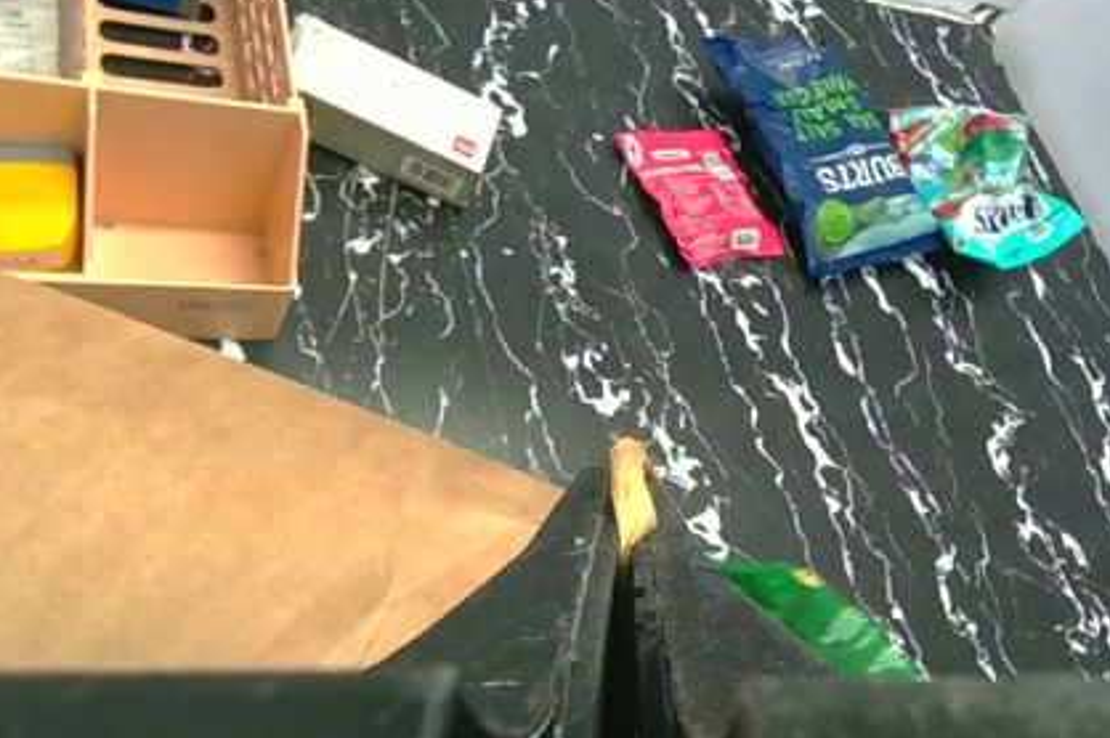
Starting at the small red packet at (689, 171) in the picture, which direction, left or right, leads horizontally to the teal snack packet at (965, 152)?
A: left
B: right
B

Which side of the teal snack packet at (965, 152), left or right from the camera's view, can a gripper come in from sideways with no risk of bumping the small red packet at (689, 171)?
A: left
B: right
B

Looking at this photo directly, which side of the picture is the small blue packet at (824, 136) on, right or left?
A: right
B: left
A

